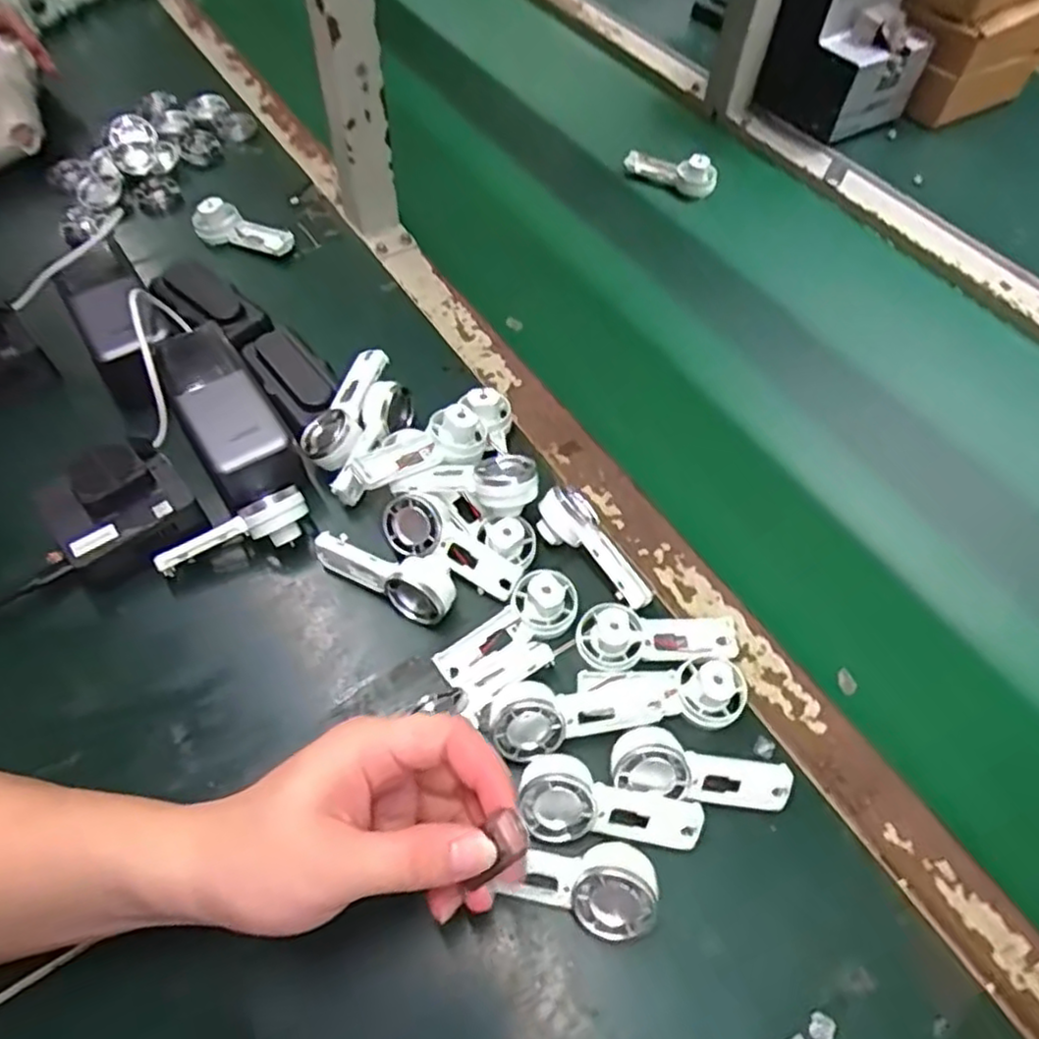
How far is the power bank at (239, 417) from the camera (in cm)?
47.5
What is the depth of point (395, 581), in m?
0.416
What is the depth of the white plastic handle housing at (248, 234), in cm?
61.1
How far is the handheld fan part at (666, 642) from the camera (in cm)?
41.5
